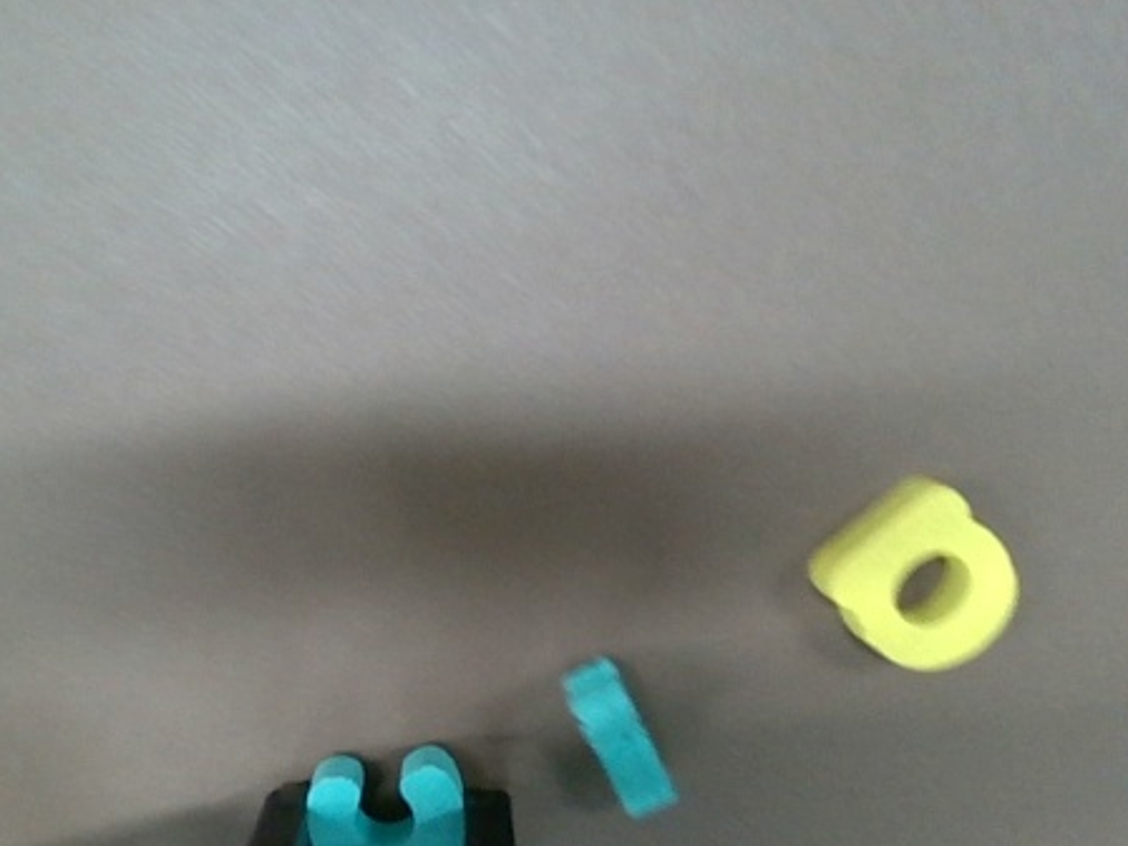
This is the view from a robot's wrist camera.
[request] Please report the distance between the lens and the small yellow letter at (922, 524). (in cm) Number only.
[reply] 14.5
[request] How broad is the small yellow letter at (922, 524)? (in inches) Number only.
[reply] 1.0
